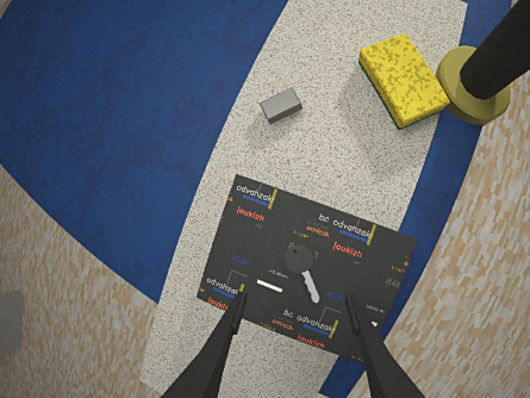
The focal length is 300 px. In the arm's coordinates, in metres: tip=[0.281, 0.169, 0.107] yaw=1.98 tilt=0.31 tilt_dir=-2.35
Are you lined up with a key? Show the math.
Key: at (301, 266)
Going straight down, the gripper lands at: (305, 276)
Gap right in the picture ~ -0.003 m
Gap up in the picture ~ 0.009 m
Picture right, in the arm's axes = (cos(yaw), sin(yaw)) = (cos(1.98), sin(1.98)) = (-0.398, 0.917)
Picture up, in the arm's axes = (-sin(yaw), cos(yaw)) = (-0.917, -0.398)
Move = gap right * picture right + gap up * picture up = -0.003 * (-0.398, 0.917) + 0.009 * (-0.917, -0.398) = (-0.007, -0.006) m
Target = tip + move = (0.281, 0.169) + (-0.007, -0.006) = (0.274, 0.163) m
Distance to move = sqrt((-0.007)**2 + (-0.006)**2) = 0.009 m
Lined up (within 0.02 m)? 0.009 < 0.02, so yes
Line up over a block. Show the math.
Block: at (281, 105)
Going straight down, the gripper lands at: (305, 276)
Gap right in the picture ~ -0.028 m
Gap up in the picture ~ 0.161 m
Picture right, in the arm's axes = (cos(yaw), sin(yaw)) = (cos(1.98), sin(1.98)) = (-0.398, 0.917)
Picture up, in the arm's axes = (-sin(yaw), cos(yaw)) = (-0.917, -0.398)
Move = gap right * picture right + gap up * picture up = -0.028 * (-0.398, 0.917) + 0.161 * (-0.917, -0.398) = (-0.136, -0.090) m
Target = tip + move = (0.281, 0.169) + (-0.136, -0.090) = (0.145, 0.079) m
Distance to move = sqrt((-0.136)**2 + (-0.090)**2) = 0.163 m
Lined up before moving (within 0.02 m)? 0.163 >= 0.02, so no
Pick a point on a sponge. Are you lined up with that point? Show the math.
Sponge: at (403, 80)
Going straight down, the gripper lands at: (305, 276)
Gap right in the picture ~ 0.093 m
Gap up in the picture ~ 0.183 m
Picture right, in the arm's axes = (cos(yaw), sin(yaw)) = (cos(1.98), sin(1.98)) = (-0.398, 0.917)
Picture up, in the arm's axes = (-sin(yaw), cos(yaw)) = (-0.917, -0.398)
Move = gap right * picture right + gap up * picture up = 0.093 * (-0.398, 0.917) + 0.183 * (-0.917, -0.398) = (-0.205, 0.012) m
Target = tip + move = (0.281, 0.169) + (-0.205, 0.012) = (0.076, 0.181) m
Distance to move = sqrt((-0.205)**2 + 0.012**2) = 0.205 m
Lined up (within 0.02 m)? 0.205 >= 0.02, so no
